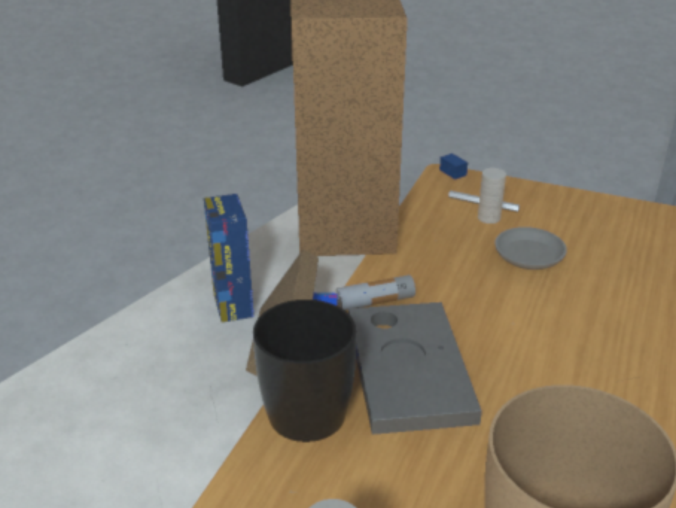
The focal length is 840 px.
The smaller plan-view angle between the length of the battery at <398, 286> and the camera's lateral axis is 17 deg.
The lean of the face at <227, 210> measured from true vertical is 90 deg.
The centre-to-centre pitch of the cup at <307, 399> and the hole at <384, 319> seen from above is 117 millimeters.
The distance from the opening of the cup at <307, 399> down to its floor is 75 millimeters.
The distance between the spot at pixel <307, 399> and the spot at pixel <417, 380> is 107 millimeters.
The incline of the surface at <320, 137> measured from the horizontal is 90 deg.
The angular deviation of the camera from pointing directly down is 57 deg.
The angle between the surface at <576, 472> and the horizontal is 80 deg.
